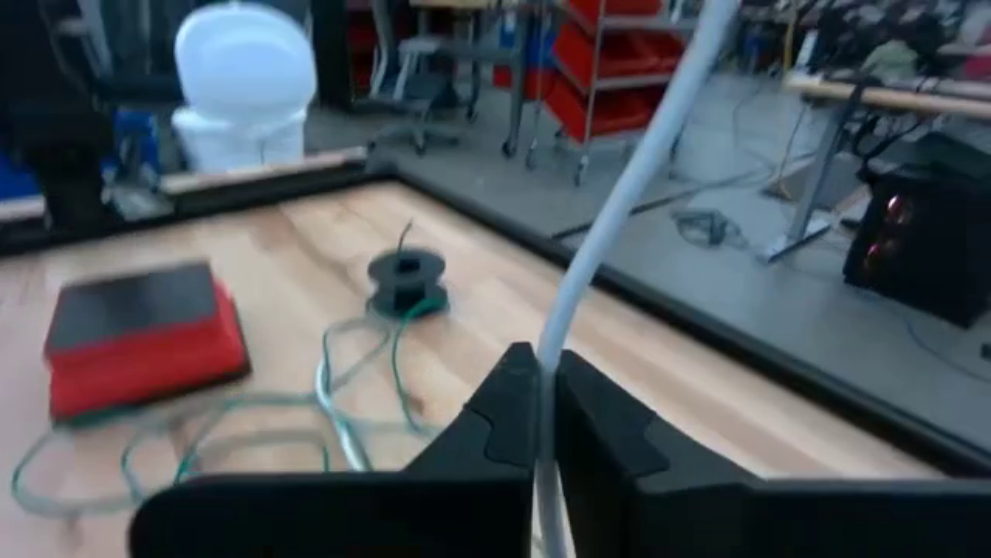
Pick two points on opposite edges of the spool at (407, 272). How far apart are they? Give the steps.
Actual size ≈ 5.5 cm
Opposite edges: (406, 250), (409, 311)
Apparent size = √((409 - 406)² + (311 - 250)²) = 61 px
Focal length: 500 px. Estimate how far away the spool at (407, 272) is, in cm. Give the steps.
Distance = focal length × actual size / apparent size = 500 × 5.5 / 61 = 45.1 cm
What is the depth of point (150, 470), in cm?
28.4
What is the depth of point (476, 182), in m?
3.049
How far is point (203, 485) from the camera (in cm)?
3.4
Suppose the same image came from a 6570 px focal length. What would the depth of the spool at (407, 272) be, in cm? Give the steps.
Distance = focal length × actual size / apparent size = 6570 × 5.5 / 61 = 592.4 cm
